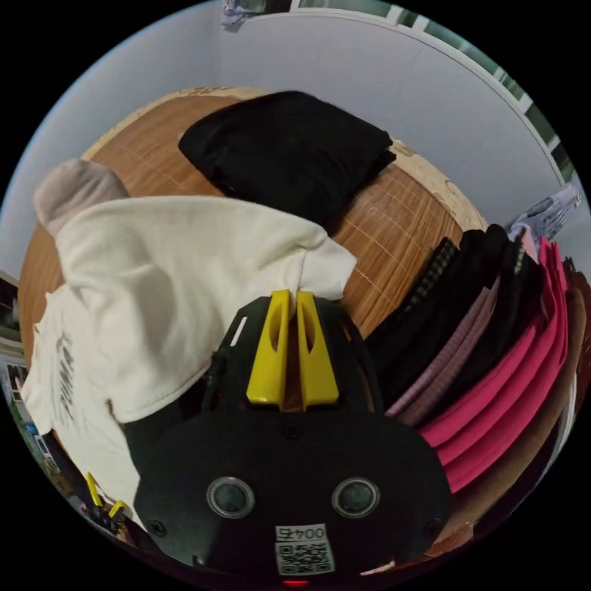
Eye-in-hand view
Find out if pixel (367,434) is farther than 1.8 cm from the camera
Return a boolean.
true

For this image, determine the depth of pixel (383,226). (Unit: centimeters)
~22.6 cm

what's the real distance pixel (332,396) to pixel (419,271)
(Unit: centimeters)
~25.0 cm

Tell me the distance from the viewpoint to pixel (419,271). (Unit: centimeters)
~22.2 cm

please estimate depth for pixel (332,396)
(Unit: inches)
~2.4 in

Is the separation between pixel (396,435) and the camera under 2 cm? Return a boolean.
false

